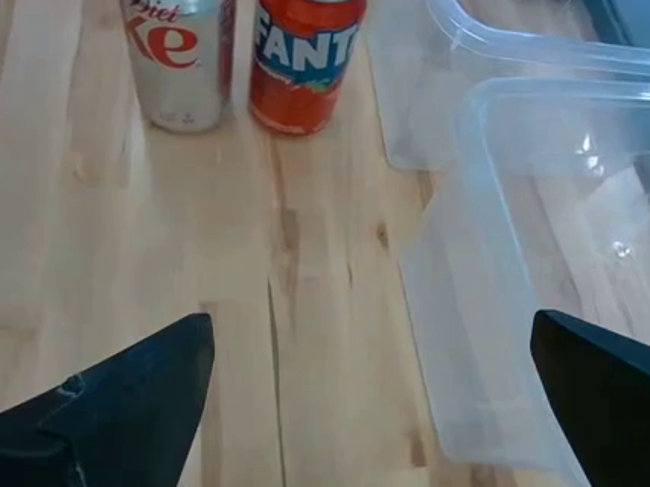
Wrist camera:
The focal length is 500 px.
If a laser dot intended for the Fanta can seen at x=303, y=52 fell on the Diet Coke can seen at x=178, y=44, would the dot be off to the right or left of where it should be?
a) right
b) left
b
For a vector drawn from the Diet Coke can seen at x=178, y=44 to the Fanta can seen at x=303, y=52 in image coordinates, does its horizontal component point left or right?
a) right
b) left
a
